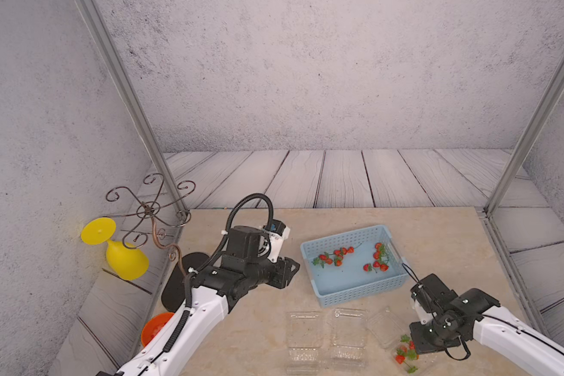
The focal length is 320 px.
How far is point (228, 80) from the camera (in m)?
0.91
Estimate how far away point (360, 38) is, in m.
0.83
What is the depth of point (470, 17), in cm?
79.4
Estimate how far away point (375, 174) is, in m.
1.15
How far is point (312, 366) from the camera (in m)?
0.86
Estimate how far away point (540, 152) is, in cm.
99.8
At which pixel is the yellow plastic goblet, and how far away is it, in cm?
(126, 261), 78.9 cm
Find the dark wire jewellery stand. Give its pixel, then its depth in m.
(151, 207), 0.802 m
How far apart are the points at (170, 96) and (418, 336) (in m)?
0.93
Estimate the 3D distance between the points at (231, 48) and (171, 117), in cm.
29.3
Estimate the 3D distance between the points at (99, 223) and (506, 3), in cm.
108.9
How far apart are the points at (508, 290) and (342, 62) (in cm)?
83.8
